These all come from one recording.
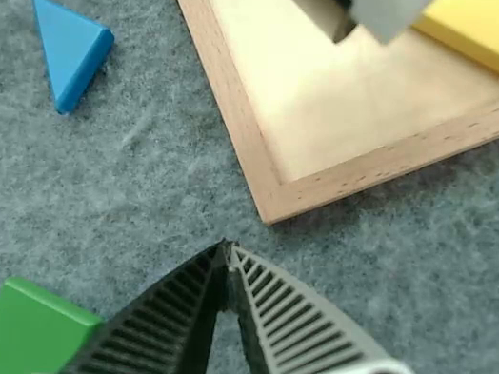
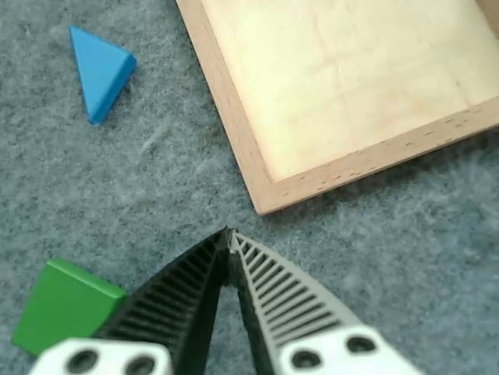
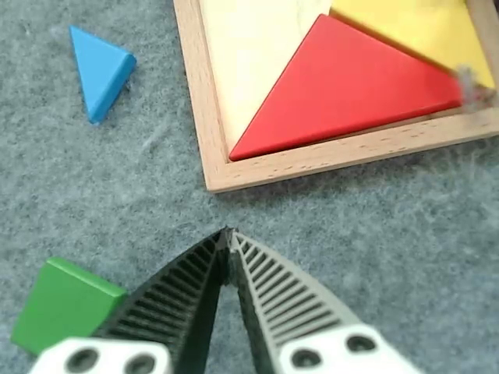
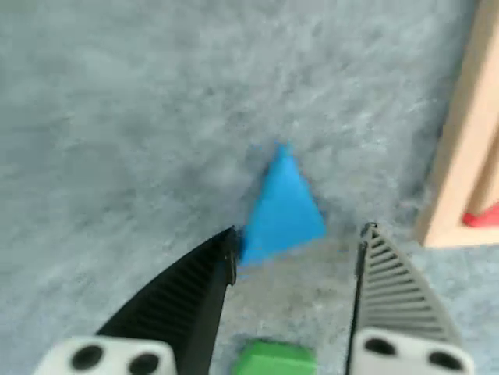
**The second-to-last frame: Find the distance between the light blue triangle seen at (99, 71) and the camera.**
~150 mm

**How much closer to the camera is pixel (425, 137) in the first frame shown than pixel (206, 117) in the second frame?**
21 mm

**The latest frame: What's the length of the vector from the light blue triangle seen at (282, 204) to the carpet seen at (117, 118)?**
~53 mm

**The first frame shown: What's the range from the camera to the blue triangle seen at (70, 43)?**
~151 mm

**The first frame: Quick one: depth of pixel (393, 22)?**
~86 mm

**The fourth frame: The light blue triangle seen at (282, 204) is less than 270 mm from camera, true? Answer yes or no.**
yes

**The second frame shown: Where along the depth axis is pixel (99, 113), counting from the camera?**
~150 mm

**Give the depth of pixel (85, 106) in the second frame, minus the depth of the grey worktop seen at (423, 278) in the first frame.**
30 mm

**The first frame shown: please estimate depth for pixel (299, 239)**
~136 mm

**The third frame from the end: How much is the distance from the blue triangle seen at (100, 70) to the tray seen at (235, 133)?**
~64 mm

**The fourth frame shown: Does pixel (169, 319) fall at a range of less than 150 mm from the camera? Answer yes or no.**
yes

